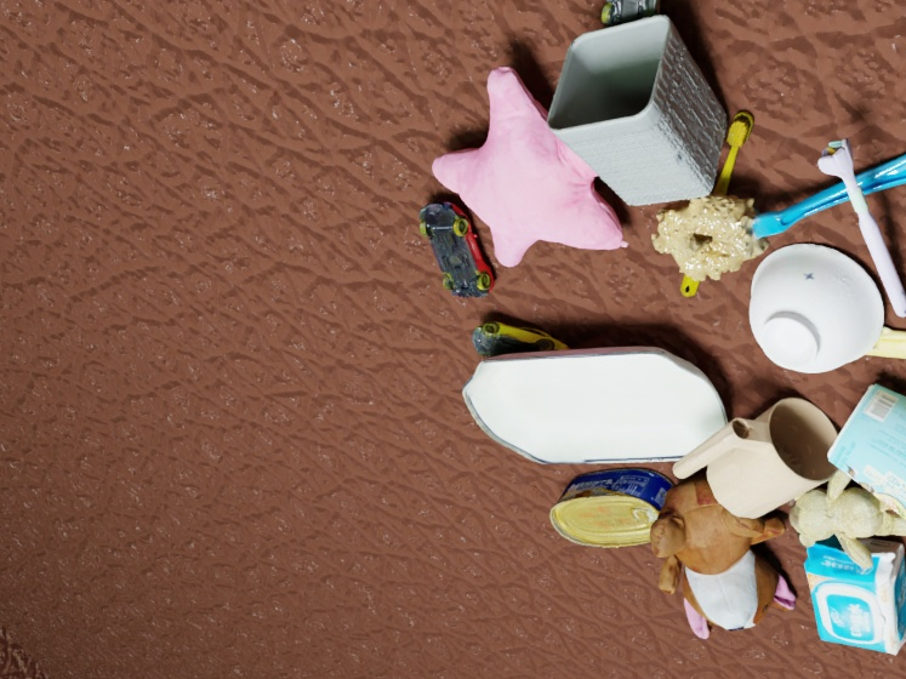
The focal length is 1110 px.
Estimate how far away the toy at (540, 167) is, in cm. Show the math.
Edges: (492, 70), (623, 247)
Actual size ≈ 19.0 cm
Size in the image = √((623 - 492)² + (247 - 70)²) = 220 px
Distance from the camera = focal length · actual size / size in the image = 1110 · 19.0 / 220 = 95.9 cm
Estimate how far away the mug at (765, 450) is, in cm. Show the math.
Edges: (681, 479), (812, 403)
Actual size ≈ 14.1 cm
Size in the image = √((812 - 681)² + (479 - 403)²) = 151 px
Distance from the camera = focal length · actual size / size in the image = 1110 · 14.1 / 151 = 103.6 cm
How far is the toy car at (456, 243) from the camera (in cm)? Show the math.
Edges: (436, 202), (476, 297)
Actual size ≈ 9.9 cm
Size in the image = √((476 - 436)² + (297 - 202)²) = 103 px
Distance from the camera = focal length · actual size / size in the image = 1110 · 9.9 / 103 = 106.7 cm
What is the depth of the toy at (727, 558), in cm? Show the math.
Edges: (701, 472), (701, 638)
Actual size ≈ 17.2 cm
Size in the image = 638 - 472 = 166 px
Distance from the camera = focal length · actual size / size in the image = 1110 · 17.2 / 166 = 115.0 cm
